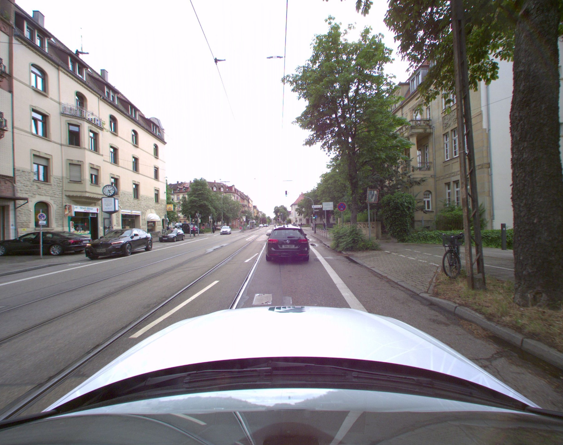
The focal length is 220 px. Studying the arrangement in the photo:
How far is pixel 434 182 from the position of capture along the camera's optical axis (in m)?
19.1

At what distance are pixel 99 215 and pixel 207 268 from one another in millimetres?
21687

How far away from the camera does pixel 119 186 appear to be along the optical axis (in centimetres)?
2570

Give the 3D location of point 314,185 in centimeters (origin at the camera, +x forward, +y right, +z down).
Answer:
(5215, 782, -850)

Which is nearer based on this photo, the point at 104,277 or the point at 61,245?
the point at 104,277

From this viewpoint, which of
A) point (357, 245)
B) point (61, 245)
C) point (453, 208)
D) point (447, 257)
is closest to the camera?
point (447, 257)

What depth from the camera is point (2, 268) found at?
9.68m

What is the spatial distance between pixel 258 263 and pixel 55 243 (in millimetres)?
13713

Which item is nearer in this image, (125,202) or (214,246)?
(214,246)

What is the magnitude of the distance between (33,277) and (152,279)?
4.79 metres

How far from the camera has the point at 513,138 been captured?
358 cm

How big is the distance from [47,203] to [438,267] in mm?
25886

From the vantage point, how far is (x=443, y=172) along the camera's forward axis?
1830 cm

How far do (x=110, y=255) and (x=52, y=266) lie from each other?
227 centimetres

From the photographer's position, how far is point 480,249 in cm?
439

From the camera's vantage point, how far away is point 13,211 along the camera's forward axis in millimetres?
15323

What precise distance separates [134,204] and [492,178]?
35.6 metres

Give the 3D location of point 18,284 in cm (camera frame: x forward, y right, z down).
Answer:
(671, -788, 184)

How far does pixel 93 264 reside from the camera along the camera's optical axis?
10.3 metres

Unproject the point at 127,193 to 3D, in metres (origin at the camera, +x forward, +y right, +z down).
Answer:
(27.24, -18.77, -3.47)

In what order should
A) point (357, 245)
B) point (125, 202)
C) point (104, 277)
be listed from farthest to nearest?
point (125, 202)
point (357, 245)
point (104, 277)

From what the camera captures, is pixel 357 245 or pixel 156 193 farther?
pixel 156 193

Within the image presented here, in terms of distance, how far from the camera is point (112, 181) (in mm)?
25121
